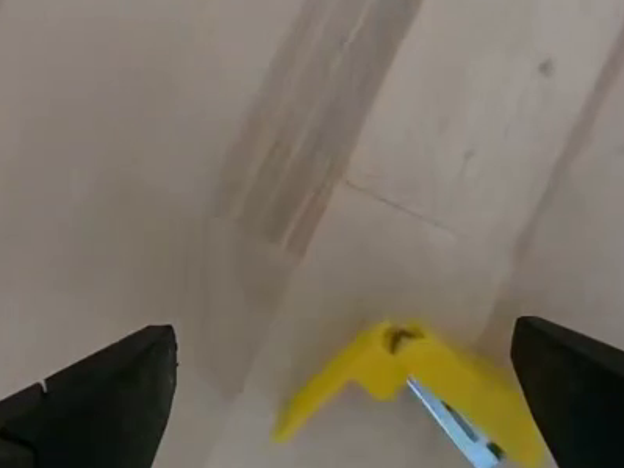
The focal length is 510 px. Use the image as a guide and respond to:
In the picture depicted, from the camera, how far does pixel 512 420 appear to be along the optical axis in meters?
0.113

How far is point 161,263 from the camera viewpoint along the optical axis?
0.415ft

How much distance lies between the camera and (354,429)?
12.7cm

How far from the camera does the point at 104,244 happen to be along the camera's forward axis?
127mm

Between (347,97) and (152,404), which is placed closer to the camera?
(152,404)

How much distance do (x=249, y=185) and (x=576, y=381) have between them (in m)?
0.080

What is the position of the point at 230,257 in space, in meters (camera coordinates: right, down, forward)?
(-0.020, 0.006, 0.126)

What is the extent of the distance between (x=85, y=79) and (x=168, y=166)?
30 millimetres

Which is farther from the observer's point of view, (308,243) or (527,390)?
(308,243)

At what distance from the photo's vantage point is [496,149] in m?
0.121

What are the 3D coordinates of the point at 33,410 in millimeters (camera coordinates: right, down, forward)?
(-36, 23, 64)

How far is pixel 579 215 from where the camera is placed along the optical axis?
121 millimetres

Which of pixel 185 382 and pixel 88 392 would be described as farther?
pixel 185 382

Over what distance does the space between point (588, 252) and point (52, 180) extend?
0.132 m

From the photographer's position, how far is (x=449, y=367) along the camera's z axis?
0.367 feet

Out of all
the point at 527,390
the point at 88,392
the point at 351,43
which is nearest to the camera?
the point at 88,392

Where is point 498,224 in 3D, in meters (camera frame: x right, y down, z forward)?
(0.044, -0.002, 0.122)

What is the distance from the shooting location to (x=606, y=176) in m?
0.120

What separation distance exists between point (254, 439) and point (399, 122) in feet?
0.285

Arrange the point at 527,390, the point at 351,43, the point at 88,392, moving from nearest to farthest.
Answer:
the point at 88,392, the point at 527,390, the point at 351,43

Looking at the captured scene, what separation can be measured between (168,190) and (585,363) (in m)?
0.096

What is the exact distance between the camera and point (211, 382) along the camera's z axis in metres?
0.128
